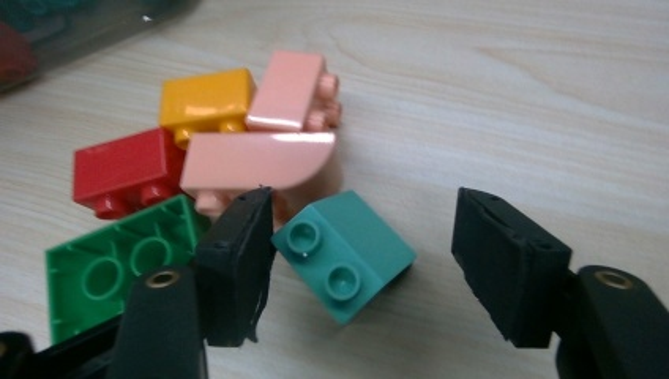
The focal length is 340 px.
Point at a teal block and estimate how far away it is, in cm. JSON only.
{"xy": [347, 255], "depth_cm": 9.2}
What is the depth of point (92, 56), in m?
0.174
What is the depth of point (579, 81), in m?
0.143
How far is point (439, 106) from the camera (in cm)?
14.4
